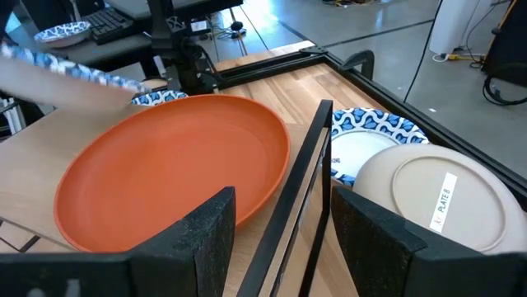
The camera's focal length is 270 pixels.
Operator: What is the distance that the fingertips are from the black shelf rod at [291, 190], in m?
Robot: 0.072 metres
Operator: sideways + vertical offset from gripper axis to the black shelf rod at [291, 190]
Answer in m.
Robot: right 0.009 metres; down 0.033 metres
